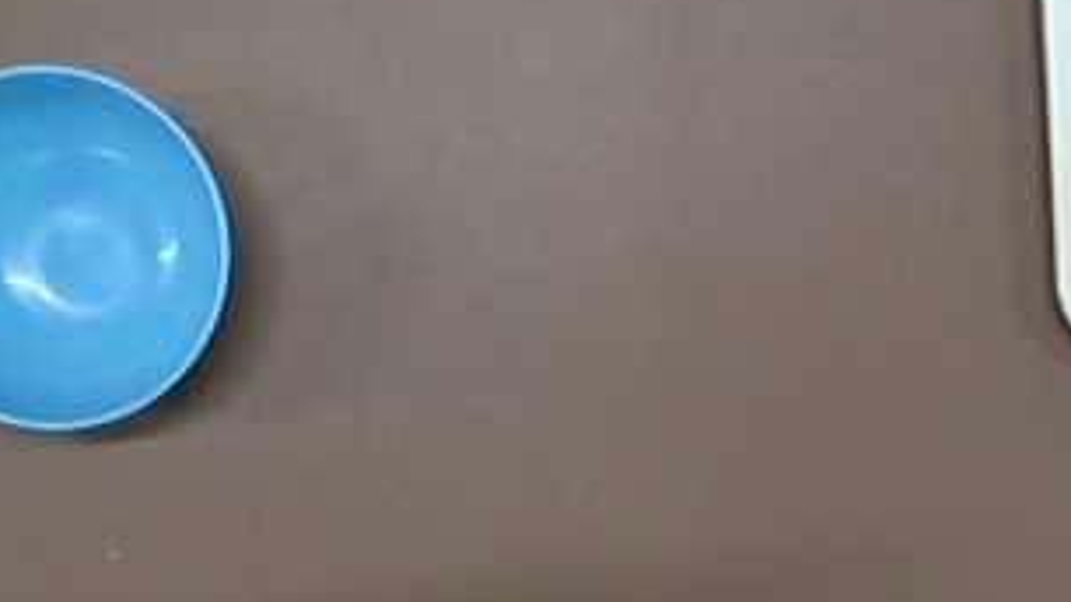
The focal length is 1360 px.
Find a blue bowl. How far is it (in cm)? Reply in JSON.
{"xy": [47, 215], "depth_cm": 54.0}
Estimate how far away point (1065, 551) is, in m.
0.575
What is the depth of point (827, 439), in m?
0.568
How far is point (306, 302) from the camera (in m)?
0.559
